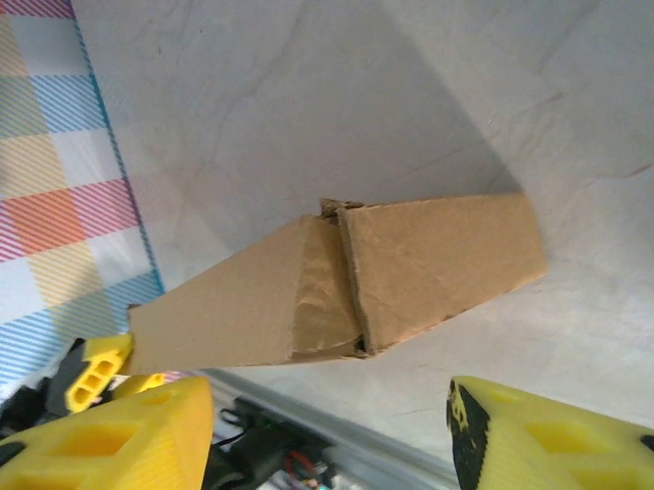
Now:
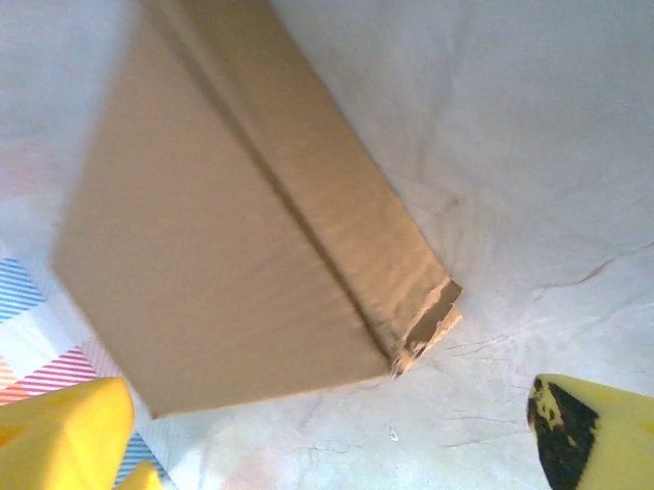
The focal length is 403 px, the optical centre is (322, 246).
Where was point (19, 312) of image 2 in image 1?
[82, 130]
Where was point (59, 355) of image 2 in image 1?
[105, 181]
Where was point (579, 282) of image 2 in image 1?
[625, 175]
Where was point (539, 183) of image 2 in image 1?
[631, 92]
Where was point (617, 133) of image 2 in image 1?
out of view
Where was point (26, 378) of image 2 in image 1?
[74, 188]
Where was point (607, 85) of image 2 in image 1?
out of view
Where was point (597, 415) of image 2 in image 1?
on the gripper
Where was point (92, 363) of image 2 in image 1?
[135, 196]
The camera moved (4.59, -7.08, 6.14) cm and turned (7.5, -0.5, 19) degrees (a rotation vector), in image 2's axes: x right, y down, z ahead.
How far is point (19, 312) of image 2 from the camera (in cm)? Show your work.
Same point in image 1: (82, 130)
Lens distortion: small
Without the rotation = (82, 130) rotated by (-7.5, 0.5, -19) degrees = (75, 266)
Disparity in x = 75 − 19 = 56 px
Pixels from centre = 75 − 322 = -247 px
Depth = (focal length × move right − pixels from centre × move ahead) / disparity = (403 × 4.59 − (-247) × 6.14) / 56 = (1849.77 − (-1516.58)) / 56 = 3366.35 / 56 = 60.1 cm
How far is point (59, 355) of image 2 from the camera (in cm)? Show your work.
Same point in image 1: (105, 181)
Lens distortion: small
Without the rotation = (105, 181) rotated by (-7.5, 0.5, -19) degrees = (109, 306)
Disparity in x = 109 − 59 = 50 px
Pixels from centre = 109 − 322 = -213 px
Depth = (focal length × move right − pixels from centre × move ahead) / disparity = (403 × 4.59 − (-213) × 6.14) / 50 = (1849.77 − (-1307.82)) / 50 = 3157.59 / 50 = 63.2 cm
